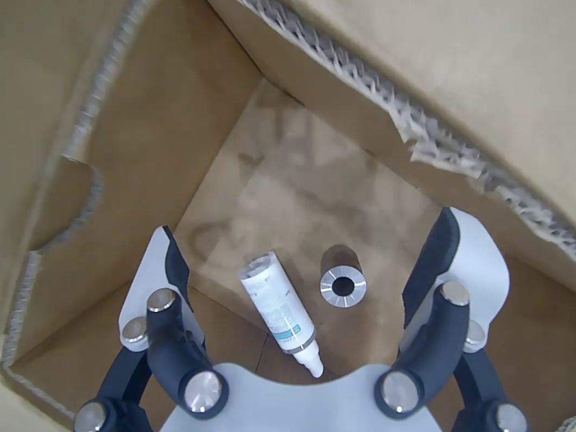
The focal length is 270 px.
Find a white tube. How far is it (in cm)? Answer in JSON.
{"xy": [264, 278], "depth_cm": 23.8}
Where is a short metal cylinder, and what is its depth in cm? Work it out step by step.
Position in the image: (342, 284)
Edge pixels: (343, 245), (343, 307)
Apparent span = 307 − 245 = 62 px
Actual span ≈ 5.7 cm
Distance = focal length × actual span ÷ apparent span = 270 × 5.7 ÷ 62 = 24.8 cm
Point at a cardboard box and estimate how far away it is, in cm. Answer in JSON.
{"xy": [191, 78], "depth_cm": 14.5}
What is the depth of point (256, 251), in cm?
27.2
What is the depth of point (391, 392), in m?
0.066
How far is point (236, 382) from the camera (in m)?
0.070
